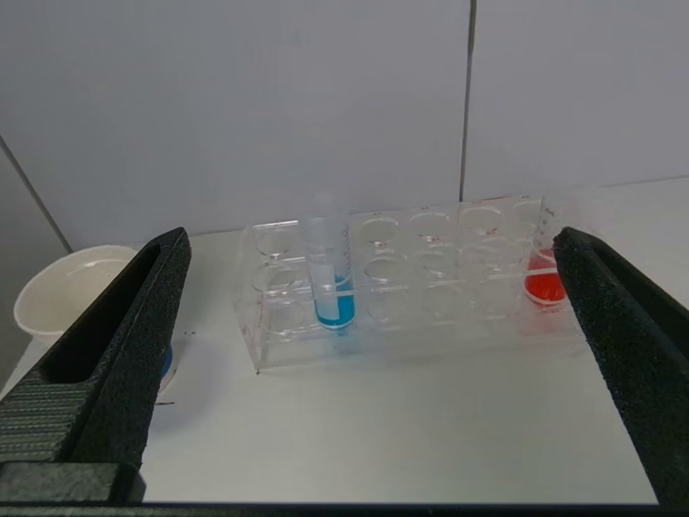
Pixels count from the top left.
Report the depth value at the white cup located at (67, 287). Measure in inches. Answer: Roughly 12.3 in from the viewpoint.
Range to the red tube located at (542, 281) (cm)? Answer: Roughly 31.2 cm.
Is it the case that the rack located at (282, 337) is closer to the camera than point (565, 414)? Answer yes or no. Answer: no
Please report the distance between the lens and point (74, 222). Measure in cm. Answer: 45.5 cm from the camera.
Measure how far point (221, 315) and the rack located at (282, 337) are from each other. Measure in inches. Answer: Somewhere around 2.8 in.
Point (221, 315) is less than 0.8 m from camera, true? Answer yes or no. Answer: yes
